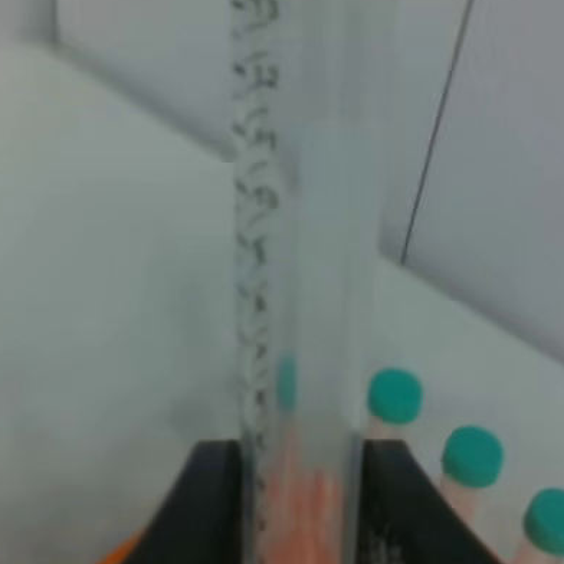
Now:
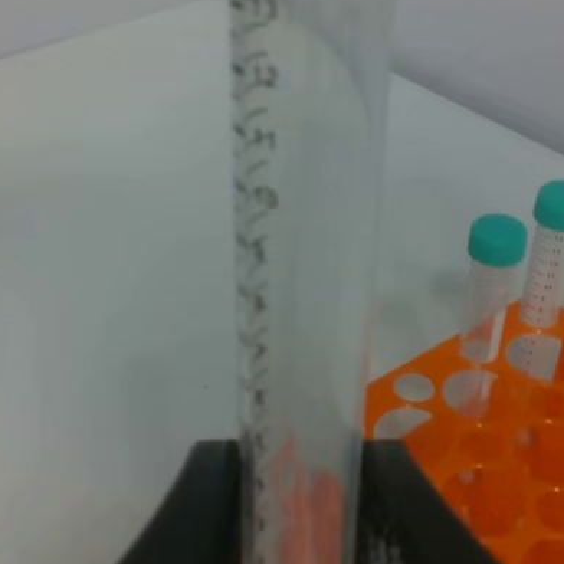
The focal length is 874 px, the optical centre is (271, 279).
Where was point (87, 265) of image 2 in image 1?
out of view
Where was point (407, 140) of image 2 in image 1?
[188, 211]
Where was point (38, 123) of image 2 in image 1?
out of view
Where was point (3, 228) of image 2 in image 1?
out of view
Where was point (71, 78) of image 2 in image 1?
out of view
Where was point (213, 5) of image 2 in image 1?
out of view
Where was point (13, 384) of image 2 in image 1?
out of view
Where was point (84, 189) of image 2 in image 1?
out of view
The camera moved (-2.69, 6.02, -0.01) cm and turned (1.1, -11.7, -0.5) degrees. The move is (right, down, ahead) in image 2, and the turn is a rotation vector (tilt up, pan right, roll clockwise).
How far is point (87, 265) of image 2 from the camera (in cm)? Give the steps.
Match in image 1: out of view, so can't triangulate
Estimated depth ≈ 50.1 cm
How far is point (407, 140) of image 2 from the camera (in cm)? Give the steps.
Match in image 1: (188, 211)
Lens distortion: small
Without the rotation = (188, 211) rotated by (-1.1, 11.7, 0.5) degrees = (368, 228)
Shift in y = 228 - 140 = 88 px
Pixels from centre = 228 - 279 = -51 px
Depth = (focal length × move down - pixels from centre × move ahead) / shift = (874 × 6.02 - (-51) × (-0.01)) / 88 = (5261.48 - 0.51) / 88 = 5260.97 / 88 = 59.8 cm
